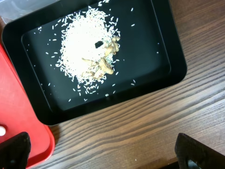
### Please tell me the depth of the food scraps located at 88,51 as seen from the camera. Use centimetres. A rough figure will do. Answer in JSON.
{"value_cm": 27}

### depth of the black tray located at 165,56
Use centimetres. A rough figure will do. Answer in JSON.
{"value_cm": 28}

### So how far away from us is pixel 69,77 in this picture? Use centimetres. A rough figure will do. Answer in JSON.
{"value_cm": 29}

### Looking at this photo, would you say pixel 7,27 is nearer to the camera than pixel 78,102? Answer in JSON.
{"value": true}

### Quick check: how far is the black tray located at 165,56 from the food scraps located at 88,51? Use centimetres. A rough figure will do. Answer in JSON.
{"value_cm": 14}

